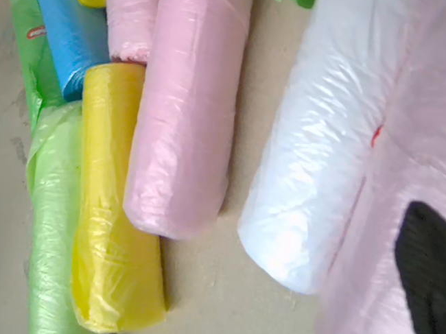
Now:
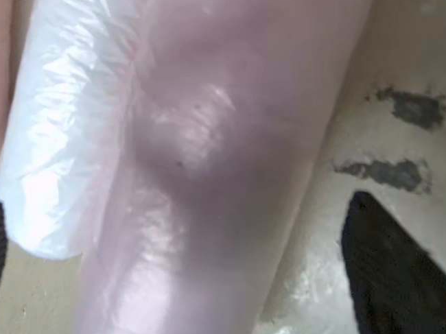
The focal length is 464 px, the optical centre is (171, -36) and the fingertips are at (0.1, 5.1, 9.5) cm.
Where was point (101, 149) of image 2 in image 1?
[344, 202]
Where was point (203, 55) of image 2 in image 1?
out of view
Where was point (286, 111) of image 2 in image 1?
out of view
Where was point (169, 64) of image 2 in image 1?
[428, 132]
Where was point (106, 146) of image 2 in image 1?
[347, 200]
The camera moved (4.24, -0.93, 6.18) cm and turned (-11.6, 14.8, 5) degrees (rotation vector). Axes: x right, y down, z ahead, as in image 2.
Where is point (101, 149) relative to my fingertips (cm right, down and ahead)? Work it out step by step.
Match in image 1: (344, 202)
Lens distortion: small
Without the rotation = (344, 202) rotated by (11.6, -14.8, -5) degrees = (223, 74)
Parallax in x = 223 − 101 = 122 px
Pixels from centre = 223 − 171 = 52 px
Depth = (focal length × move right − pixels from centre × move ahead) / parallax = (464 × 4.24 − 52 × 6.18) / 122 = (1967.36 − 321.36) / 122 = 1646 / 122 = 13.5 cm
Right of the camera ≈ -2.0 cm
Down from the camera ≈ 5.0 cm
From the fingertips = (right, down, depth) − fingertips = (-2.0, 5.0, 13.5) − (0.1, 5.1, 9.5) = (-2.1, -0.1, 4.0) cm
Between the fingers? no
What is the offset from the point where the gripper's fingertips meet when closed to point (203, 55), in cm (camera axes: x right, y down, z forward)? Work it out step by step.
Match in image 1: out of view, so can't triangulate
Estimated depth ≈ 9.9 cm
Right of the camera = (x − centre x) × depth / focal length = (203 − 171) × 9.9 / 464 = 0.7 cm
Down from the camera = (y − centre y) × depth / focal length = (55 − (-36)) × 9.9 / 464 = 1.9 cm
From the fingertips = (right, down, depth) − fingertips = (0.7, 1.9, 9.9) − (0.1, 5.1, 9.5) = (0.6, -3.2, 0.4) cm
Between the fingers? no
